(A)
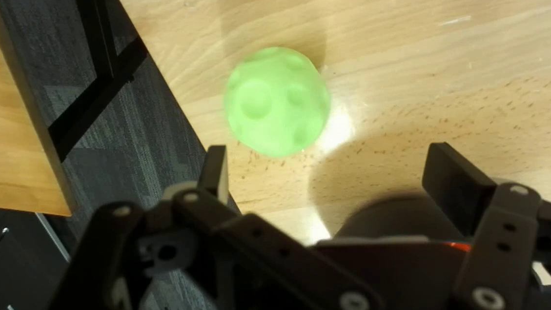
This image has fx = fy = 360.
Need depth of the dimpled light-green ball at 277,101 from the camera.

0.192 meters

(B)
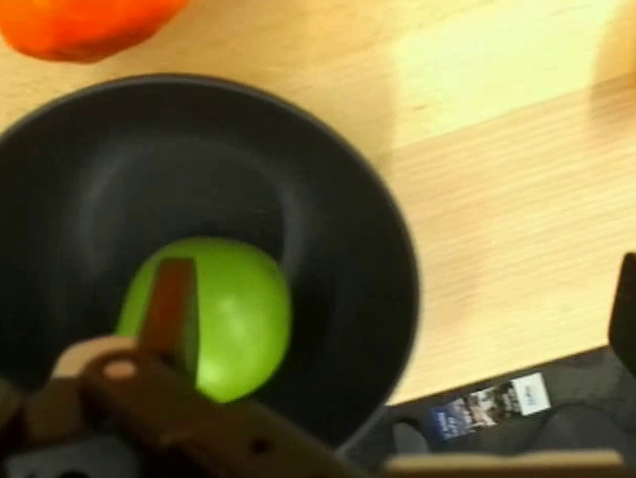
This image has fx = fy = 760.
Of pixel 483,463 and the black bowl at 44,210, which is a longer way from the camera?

the black bowl at 44,210

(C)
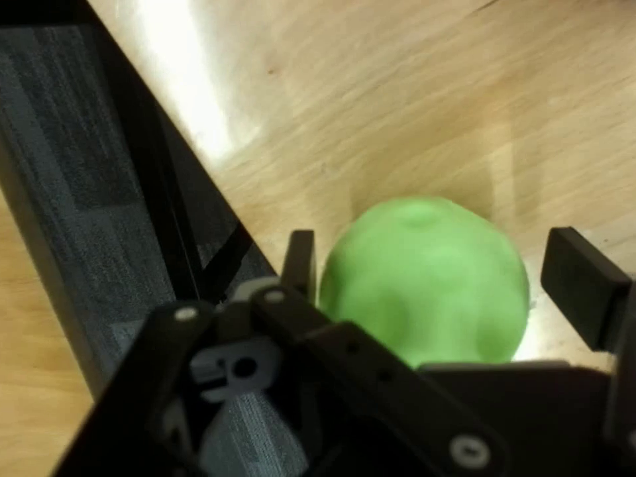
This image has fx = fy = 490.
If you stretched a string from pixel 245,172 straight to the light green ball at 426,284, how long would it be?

0.079 meters

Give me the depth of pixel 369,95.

0.158 meters

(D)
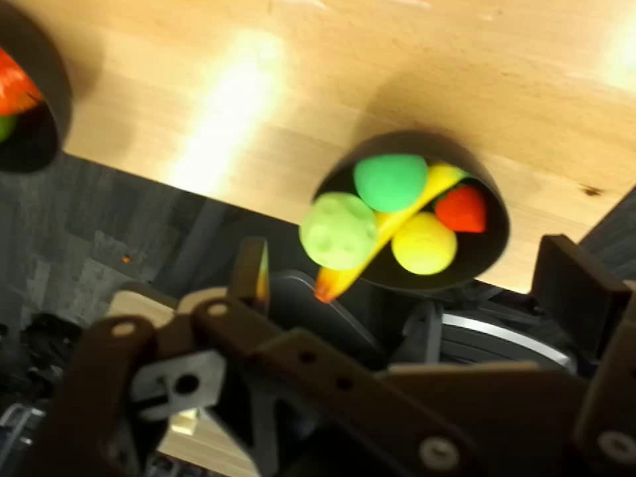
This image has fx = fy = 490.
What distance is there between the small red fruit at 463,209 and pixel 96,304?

2.176 meters

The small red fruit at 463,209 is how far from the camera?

0.425 meters

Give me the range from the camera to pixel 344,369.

0.085 meters

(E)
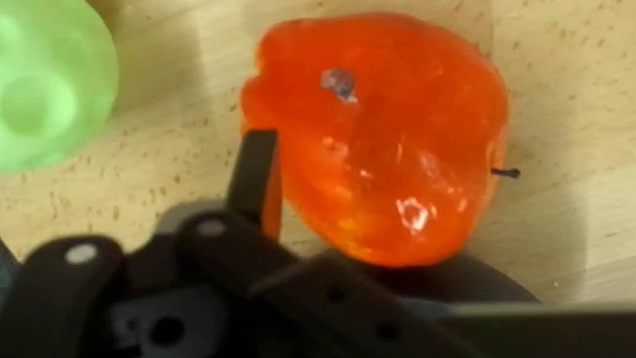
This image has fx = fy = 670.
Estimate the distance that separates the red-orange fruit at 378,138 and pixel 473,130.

0.027 meters

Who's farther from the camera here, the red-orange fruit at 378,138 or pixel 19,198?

pixel 19,198

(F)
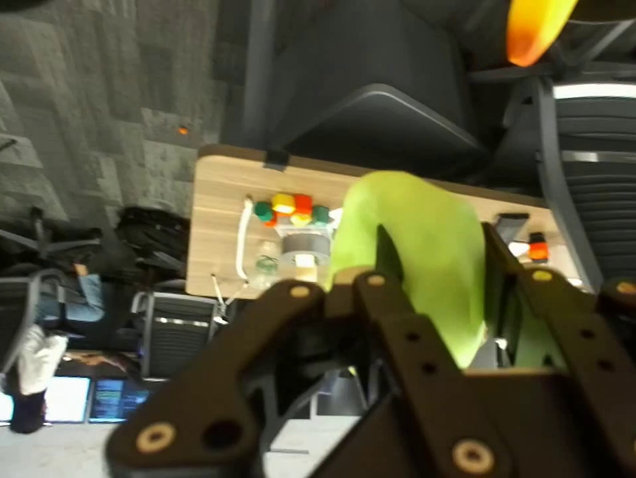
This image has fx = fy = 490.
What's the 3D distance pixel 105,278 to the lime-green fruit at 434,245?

3.103 meters

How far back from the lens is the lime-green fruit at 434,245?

0.152 meters

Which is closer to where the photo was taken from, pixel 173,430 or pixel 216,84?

pixel 173,430

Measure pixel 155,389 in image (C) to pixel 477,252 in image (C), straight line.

0.090 meters

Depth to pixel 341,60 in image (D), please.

0.383 meters

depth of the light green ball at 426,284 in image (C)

0.131 meters

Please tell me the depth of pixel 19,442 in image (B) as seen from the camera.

0.102 meters

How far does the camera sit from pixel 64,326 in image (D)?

2.466 meters

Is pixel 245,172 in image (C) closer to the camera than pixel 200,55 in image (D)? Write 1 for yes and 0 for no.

1

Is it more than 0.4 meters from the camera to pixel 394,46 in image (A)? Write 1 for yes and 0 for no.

0

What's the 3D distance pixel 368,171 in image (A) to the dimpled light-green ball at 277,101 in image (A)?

0.114 meters

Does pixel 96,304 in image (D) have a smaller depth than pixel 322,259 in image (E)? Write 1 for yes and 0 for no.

0

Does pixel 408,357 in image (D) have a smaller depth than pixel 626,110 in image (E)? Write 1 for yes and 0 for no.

0

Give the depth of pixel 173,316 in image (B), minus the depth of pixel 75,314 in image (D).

-2.248 meters

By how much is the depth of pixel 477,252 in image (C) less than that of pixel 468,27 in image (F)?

1.162 meters

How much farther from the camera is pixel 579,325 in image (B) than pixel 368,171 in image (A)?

0.068 meters

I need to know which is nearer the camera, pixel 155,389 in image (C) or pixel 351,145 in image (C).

pixel 155,389 in image (C)

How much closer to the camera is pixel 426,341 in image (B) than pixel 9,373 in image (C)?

0.097 meters

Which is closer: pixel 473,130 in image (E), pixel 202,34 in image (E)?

pixel 473,130 in image (E)

